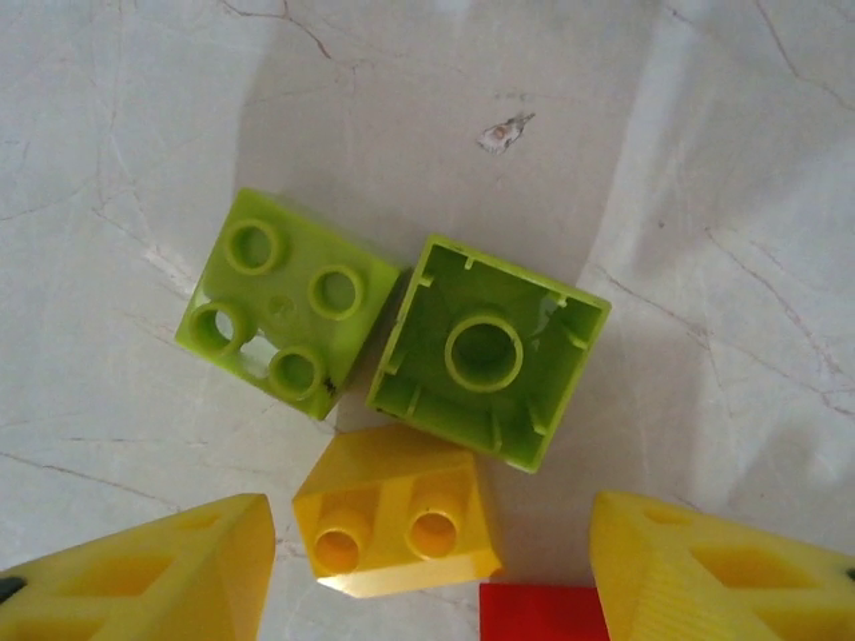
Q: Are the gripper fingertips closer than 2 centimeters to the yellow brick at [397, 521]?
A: yes
